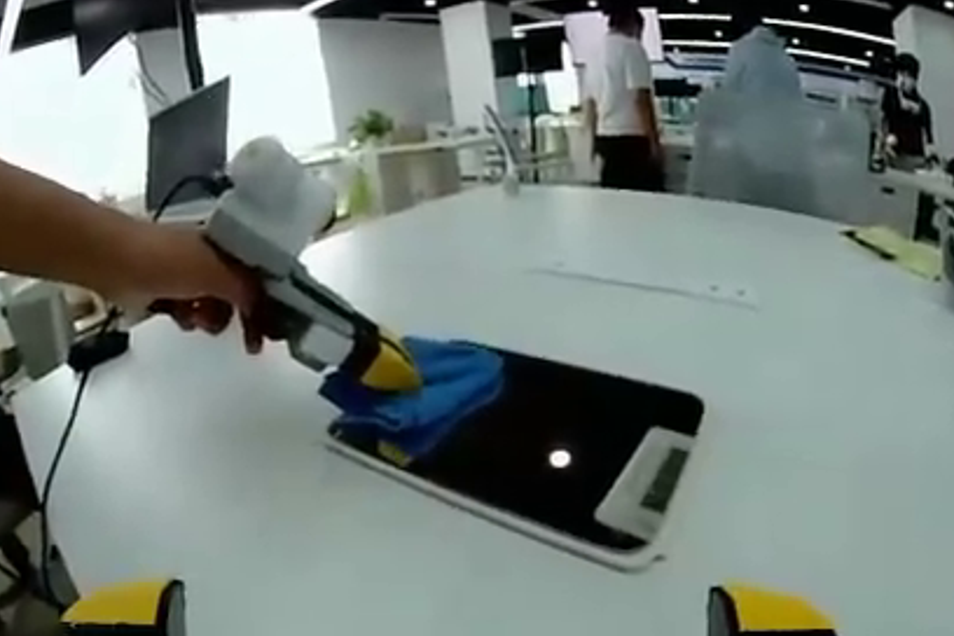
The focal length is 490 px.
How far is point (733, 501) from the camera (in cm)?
22.8
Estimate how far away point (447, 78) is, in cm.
581.9
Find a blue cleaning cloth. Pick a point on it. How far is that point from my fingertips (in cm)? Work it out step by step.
Where the fingertips would meet: at (463, 568), depth ≈ 12.8 cm
Blue cleaning cloth: at (459, 370), depth ≈ 35.5 cm
Forward = object depth - fingertip depth = 35.5 - 12.8 = 22.7 cm
Right of the fingertips ≈ 1.5 cm
Down from the fingertips ≈ -5.3 cm
Total distance = √(forward² + right² + down²) = √(22.7² + 1.5² + (-5.3)²) = 23.4 cm
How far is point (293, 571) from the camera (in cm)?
23.8
